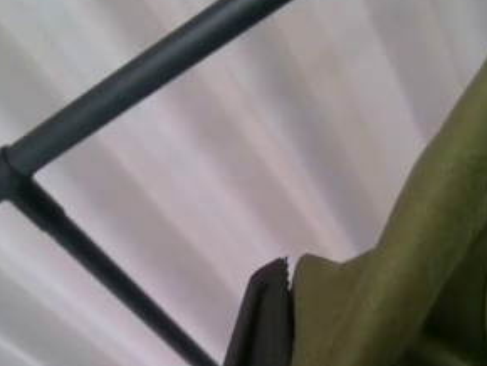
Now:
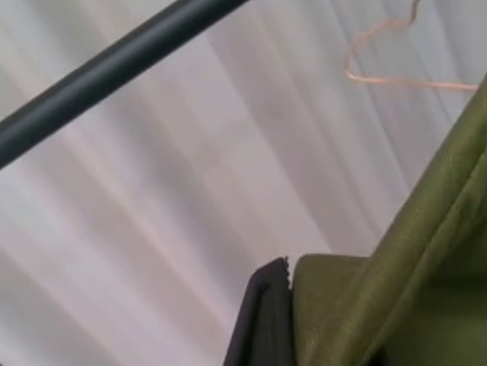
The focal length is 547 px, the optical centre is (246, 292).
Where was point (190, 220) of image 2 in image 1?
[301, 135]
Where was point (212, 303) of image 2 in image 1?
[314, 221]
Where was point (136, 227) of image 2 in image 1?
[246, 140]
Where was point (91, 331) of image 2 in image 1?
[194, 241]
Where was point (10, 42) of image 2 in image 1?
out of view
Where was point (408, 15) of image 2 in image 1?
out of view
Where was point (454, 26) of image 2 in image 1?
out of view
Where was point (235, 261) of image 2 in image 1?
[343, 180]
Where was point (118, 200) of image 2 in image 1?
[230, 111]
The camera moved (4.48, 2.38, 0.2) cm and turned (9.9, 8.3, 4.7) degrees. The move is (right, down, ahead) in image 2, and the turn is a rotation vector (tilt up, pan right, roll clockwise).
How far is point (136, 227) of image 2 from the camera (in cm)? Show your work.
Match in image 1: (246, 140)
Lens distortion: small
Without the rotation = (246, 140) rotated by (-9.9, -8.3, -4.7) degrees = (159, 241)
Shift in x = 159 − 136 = 23 px
Pixels from centre = 159 − 246 = -87 px
Depth = (focal length × move right − pixels from centre × move ahead) ÷ shift = (547 × 4.48 − (-87) × 0.2) ÷ 23 = (2450.56 − (-17.4)) ÷ 23 = 2467.96 ÷ 23 = 107.3 cm
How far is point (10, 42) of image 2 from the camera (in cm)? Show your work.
Match in image 1: out of view, so can't triangulate
Depth by eye ≈ 80.5 cm
